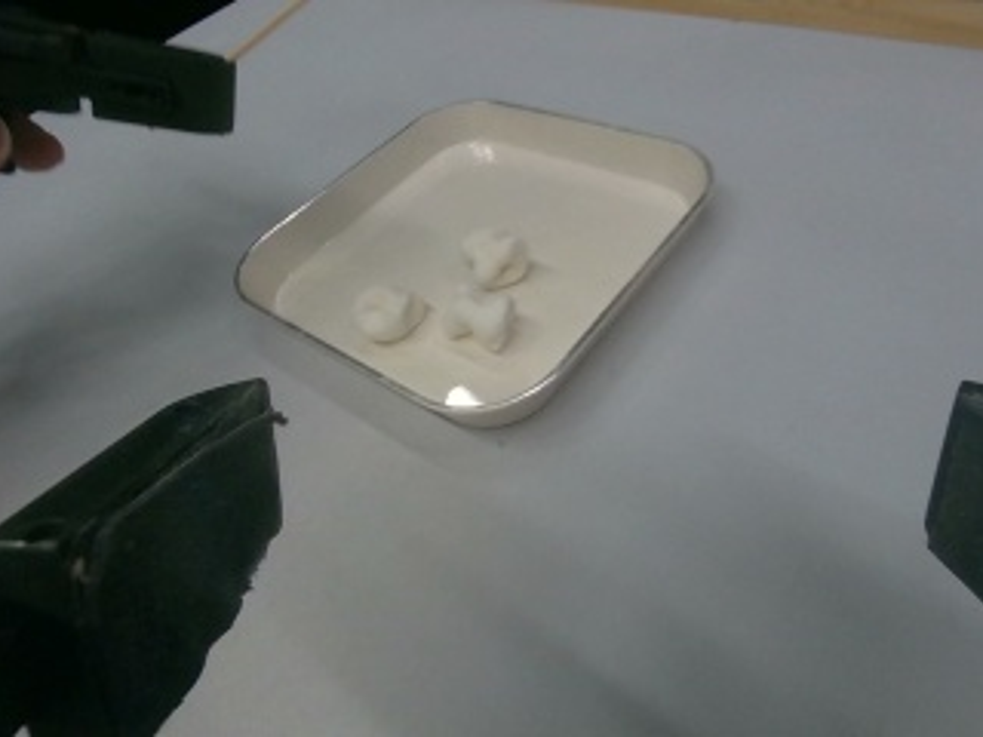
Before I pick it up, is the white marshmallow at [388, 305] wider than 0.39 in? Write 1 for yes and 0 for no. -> 1
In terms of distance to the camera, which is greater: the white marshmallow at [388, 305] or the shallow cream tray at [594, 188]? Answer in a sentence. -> Between the white marshmallow at [388, 305] and the shallow cream tray at [594, 188], the greater distance from the camera belongs to the shallow cream tray.
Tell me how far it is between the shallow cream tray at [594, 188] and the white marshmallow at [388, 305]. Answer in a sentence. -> The direct distance between the shallow cream tray at [594, 188] and the white marshmallow at [388, 305] works out to 10.4 cm.
